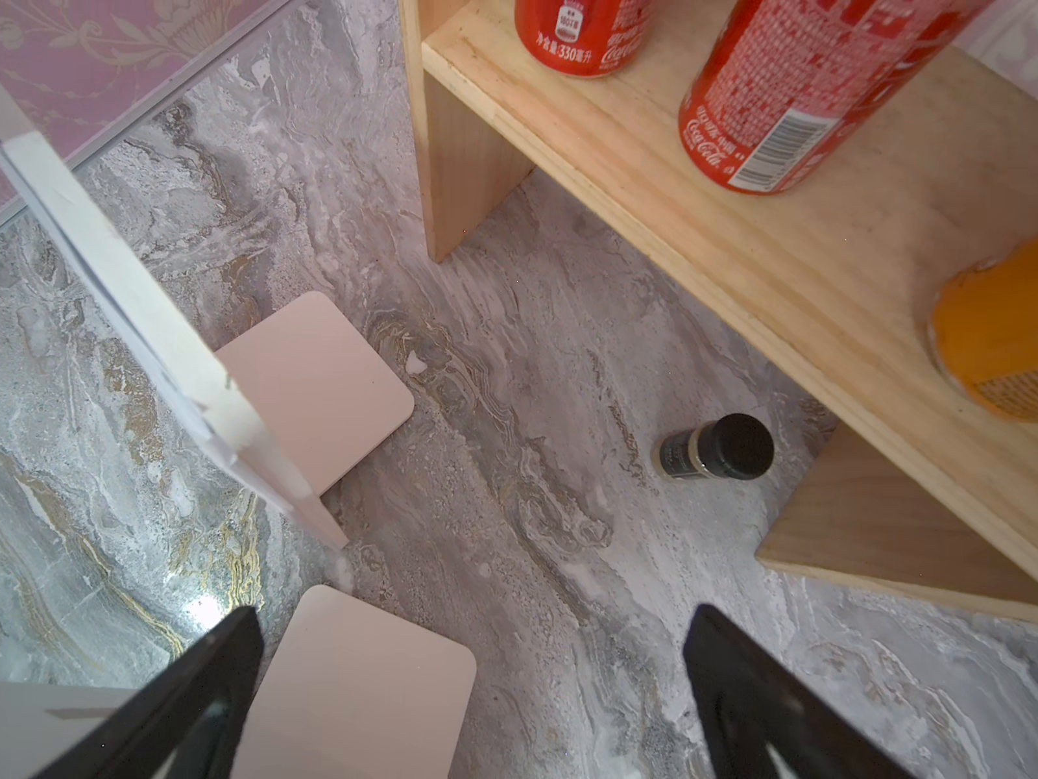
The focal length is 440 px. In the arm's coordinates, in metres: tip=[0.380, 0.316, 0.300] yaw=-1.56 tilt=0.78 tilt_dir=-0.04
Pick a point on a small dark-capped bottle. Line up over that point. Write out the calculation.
Small dark-capped bottle: at (714, 448)
Going straight down, the gripper lands at: (452, 562)
Gap right in the image ~ 0.173 m
Gap up in the image ~ 0.072 m
Image right, in the arm's axes = (cos(yaw), sin(yaw)) = (cos(-1.56), sin(-1.56)) = (0.011, -1.000)
Image up, in the arm's axes = (-sin(yaw), cos(yaw)) = (1.000, 0.011)
Move = gap right * image right + gap up * image up = 0.173 * (0.011, -1.000) + 0.072 * (1.000, 0.011) = (0.074, -0.172) m
Goal = tip + move = (0.380, 0.316) + (0.074, -0.172) = (0.454, 0.144) m
Length of the move = sqrt(0.074**2 + (-0.172)**2) = 0.187 m
Lined up before moving (within 0.02 m)? 0.187 >= 0.02, so no
